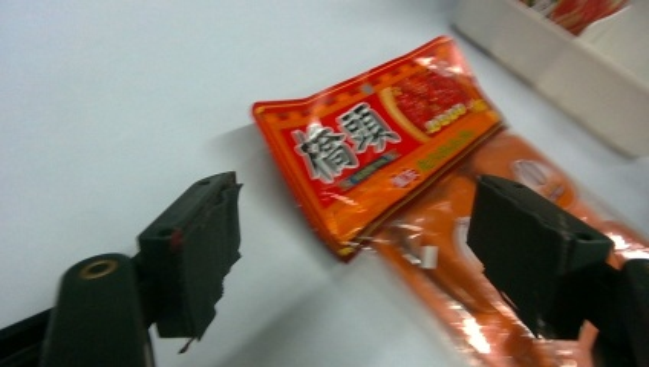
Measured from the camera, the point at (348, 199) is 16.7 cm away.
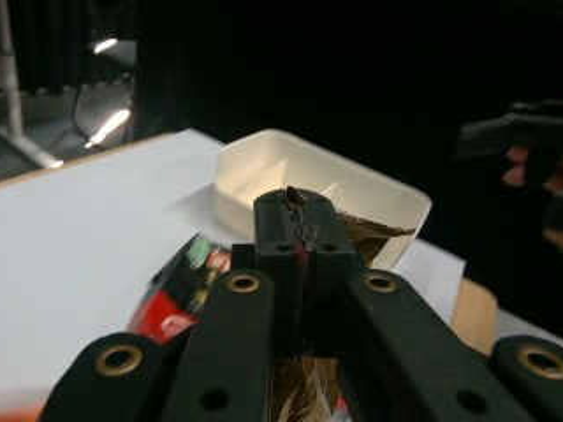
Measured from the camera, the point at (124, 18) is 202.3 cm away.
